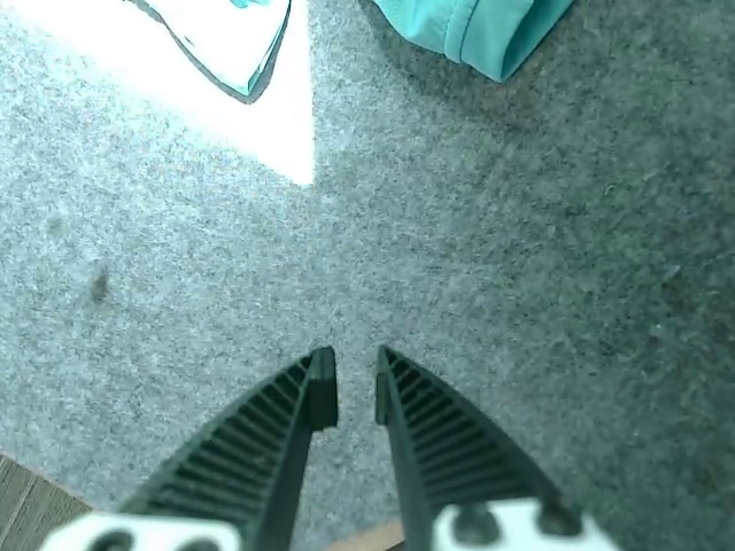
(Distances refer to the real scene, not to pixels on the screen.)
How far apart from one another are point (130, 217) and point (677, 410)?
10.69 inches

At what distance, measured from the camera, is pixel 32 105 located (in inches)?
9.96

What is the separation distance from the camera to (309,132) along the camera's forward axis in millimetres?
242

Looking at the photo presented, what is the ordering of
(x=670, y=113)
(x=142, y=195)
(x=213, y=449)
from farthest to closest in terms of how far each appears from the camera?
(x=142, y=195)
(x=670, y=113)
(x=213, y=449)

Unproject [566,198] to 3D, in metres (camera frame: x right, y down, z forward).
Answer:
(0.091, -0.035, 0.234)

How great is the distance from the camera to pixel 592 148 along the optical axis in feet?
0.760

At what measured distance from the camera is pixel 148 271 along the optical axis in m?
0.254

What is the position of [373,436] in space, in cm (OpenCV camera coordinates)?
(0.4, 7.7, 24.9)

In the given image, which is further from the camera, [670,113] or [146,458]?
[146,458]

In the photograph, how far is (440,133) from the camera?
0.237 meters

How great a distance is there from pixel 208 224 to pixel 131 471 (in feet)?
0.428

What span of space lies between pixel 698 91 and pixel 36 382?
13.43 inches

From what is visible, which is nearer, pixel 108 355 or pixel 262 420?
pixel 262 420

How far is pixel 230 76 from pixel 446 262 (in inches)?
5.13

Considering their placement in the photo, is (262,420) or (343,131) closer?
(262,420)

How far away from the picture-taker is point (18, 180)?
0.256 metres

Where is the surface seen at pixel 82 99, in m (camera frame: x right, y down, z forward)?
(-0.136, -0.085, 0.251)

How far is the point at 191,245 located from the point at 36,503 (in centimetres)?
103.7

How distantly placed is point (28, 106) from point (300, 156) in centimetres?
13.7

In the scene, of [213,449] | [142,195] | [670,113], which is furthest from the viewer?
[142,195]

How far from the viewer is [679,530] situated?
0.789 ft

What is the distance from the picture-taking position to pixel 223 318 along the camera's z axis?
0.829 ft

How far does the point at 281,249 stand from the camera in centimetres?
24.8
